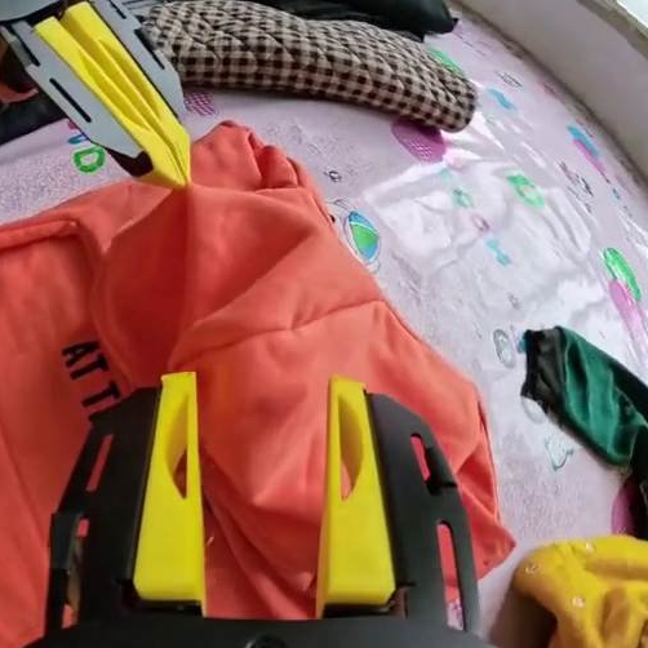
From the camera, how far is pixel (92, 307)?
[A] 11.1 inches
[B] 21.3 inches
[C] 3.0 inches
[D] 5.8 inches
[A] 11.1 inches
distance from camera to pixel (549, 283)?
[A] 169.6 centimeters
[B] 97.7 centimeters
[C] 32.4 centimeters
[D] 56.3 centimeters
[D] 56.3 centimeters
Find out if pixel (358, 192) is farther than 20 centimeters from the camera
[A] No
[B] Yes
[B] Yes
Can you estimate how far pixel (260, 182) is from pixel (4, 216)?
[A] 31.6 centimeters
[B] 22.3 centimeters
[A] 31.6 centimeters
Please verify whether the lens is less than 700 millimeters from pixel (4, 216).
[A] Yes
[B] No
[A] Yes
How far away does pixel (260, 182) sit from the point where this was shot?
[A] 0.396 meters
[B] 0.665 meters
[A] 0.396 meters
